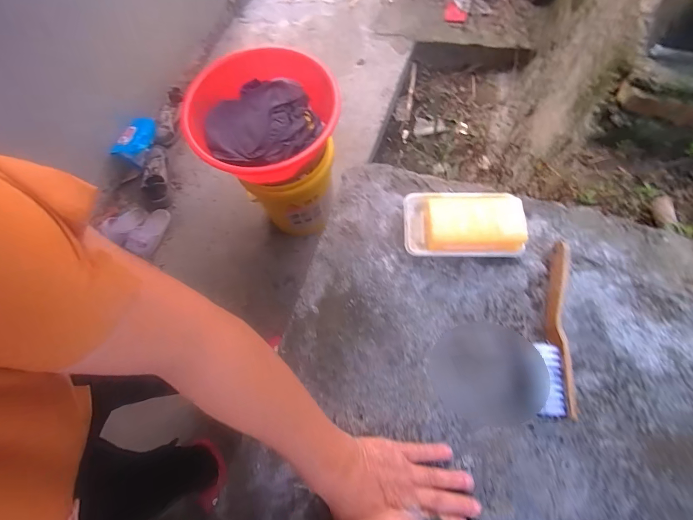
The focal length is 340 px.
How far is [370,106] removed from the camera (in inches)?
57.57

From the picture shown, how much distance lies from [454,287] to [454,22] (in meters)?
1.662

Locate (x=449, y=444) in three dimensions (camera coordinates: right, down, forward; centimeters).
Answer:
(11.6, 20.7, 38.3)

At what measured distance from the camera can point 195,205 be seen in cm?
136.8

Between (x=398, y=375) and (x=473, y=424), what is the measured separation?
9.7cm

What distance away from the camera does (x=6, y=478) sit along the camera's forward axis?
183mm

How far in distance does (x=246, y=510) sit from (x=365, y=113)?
4.669 feet

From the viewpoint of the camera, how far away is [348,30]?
5.386 ft

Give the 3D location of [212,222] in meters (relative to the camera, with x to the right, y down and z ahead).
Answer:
(-0.528, -0.149, 1.344)

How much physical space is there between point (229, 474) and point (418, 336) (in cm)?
26.7

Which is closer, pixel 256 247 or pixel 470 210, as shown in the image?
pixel 470 210

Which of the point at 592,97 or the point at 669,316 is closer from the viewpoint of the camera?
the point at 669,316

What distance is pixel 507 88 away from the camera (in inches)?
61.41

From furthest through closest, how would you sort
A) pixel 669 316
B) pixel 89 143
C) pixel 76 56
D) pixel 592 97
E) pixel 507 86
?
pixel 507 86, pixel 89 143, pixel 76 56, pixel 592 97, pixel 669 316

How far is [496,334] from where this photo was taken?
411mm

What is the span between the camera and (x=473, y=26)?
1.572 meters

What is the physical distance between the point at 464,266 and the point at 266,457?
330mm

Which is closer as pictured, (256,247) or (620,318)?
(620,318)

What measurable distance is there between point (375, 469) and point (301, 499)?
9.1cm

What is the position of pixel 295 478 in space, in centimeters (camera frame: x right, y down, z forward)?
(-5.6, 23.9, 37.3)

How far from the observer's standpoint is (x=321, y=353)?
0.421 m

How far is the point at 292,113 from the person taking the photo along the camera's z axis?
940 mm

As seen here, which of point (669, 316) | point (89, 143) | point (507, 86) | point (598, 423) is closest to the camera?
point (598, 423)
